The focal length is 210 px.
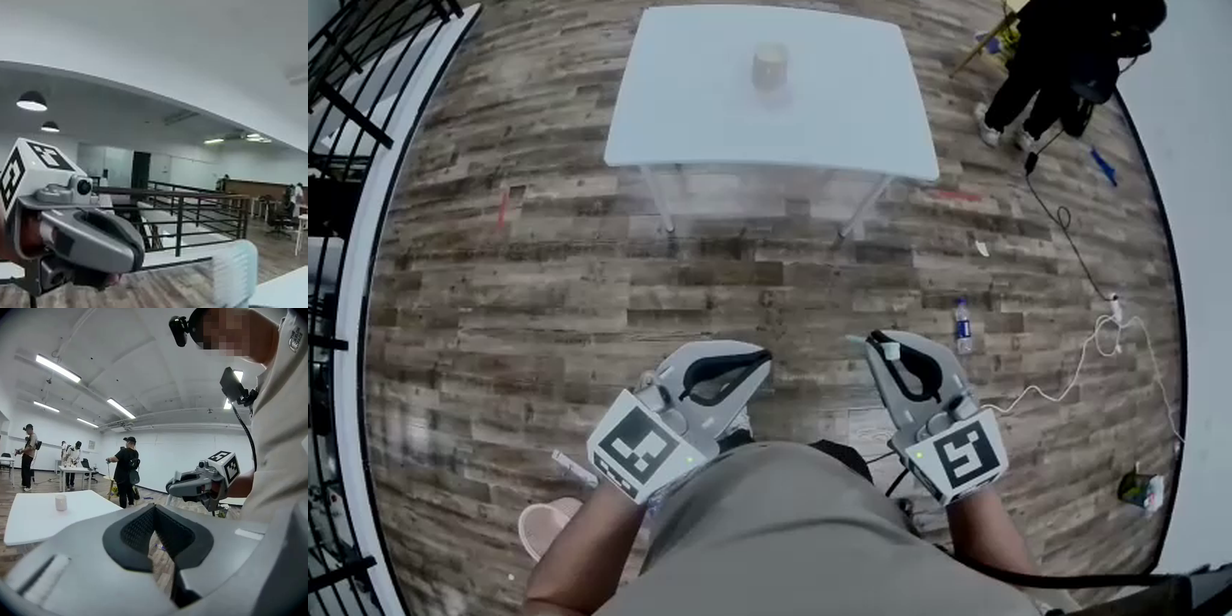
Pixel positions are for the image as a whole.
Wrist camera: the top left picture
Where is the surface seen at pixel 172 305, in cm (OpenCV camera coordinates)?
(6.0, 130.5, 156.9)

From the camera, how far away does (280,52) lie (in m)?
2.934

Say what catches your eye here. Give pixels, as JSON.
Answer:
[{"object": "upright toothbrush", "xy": [234, 279]}]

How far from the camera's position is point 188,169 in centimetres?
522.7

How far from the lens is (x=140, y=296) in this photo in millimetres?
1758

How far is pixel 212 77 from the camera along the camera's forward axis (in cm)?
290.4

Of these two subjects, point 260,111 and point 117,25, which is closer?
point 117,25

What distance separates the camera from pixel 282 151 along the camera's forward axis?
5.005 meters

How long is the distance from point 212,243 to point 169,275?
1.038m

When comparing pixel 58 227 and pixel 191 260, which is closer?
pixel 58 227

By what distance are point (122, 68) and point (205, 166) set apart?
133.94 inches

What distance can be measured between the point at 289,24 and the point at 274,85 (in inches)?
48.87

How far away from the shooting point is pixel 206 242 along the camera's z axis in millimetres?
3015

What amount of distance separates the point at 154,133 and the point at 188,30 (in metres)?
2.882

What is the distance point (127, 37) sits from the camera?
8.315ft

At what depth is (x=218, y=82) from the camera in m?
2.943

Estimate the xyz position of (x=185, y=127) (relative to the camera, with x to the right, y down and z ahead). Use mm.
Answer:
(757, -660, 5308)

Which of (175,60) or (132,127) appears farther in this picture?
(132,127)
